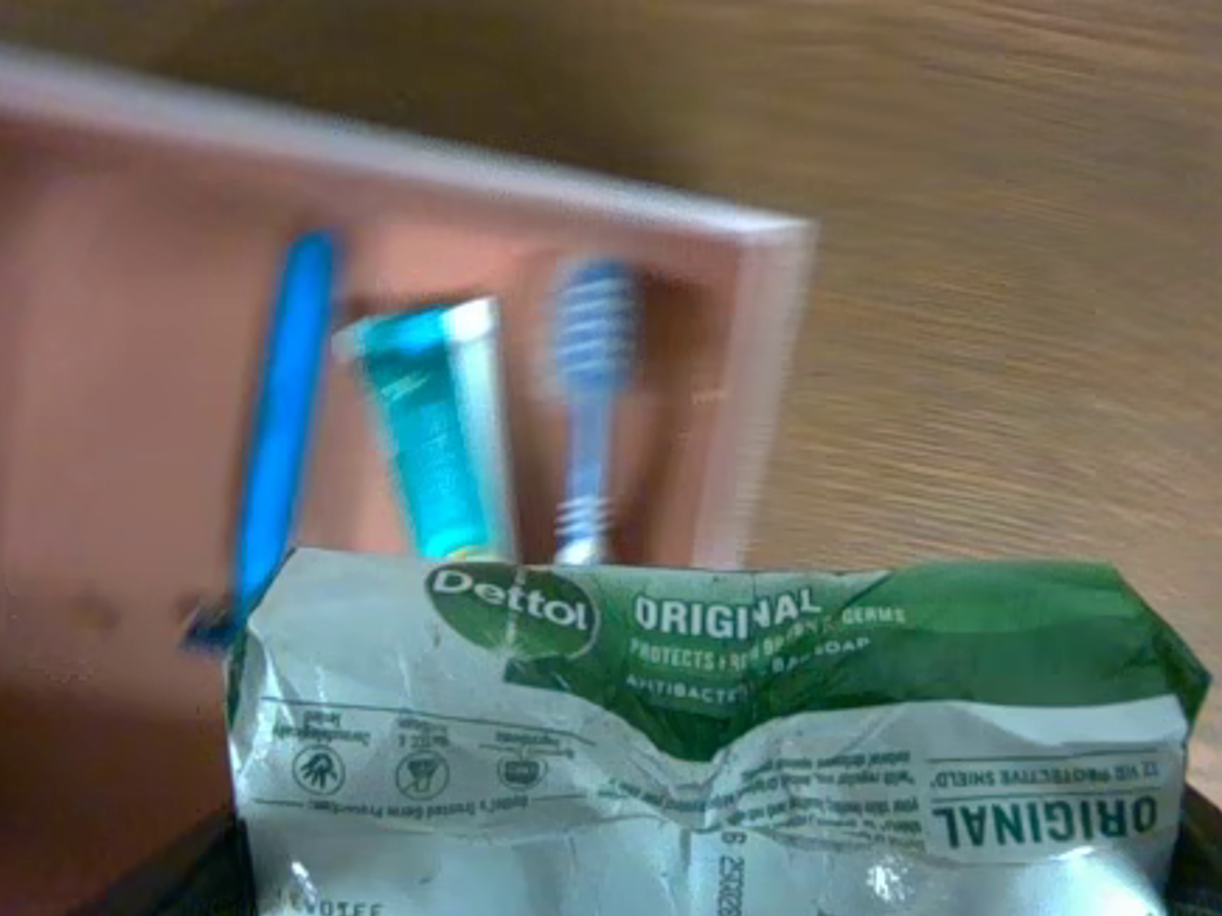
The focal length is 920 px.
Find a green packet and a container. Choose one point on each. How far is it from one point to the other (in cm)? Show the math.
Green packet: at (630, 788), depth ≈ 7.8 cm
Container: at (23, 212), depth ≈ 24.0 cm
Difference across the image ≈ 19.2 cm
Depth difference = 24.0 − 7.8 = 16.2 cm
Distance = √(difference across the image² + depth difference²) = √(19.2² + 16.2²) = 25.1 cm
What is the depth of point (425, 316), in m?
0.24
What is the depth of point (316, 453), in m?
0.25
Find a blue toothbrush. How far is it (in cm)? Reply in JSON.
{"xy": [304, 293], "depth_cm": 23.3}
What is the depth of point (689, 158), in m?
0.23
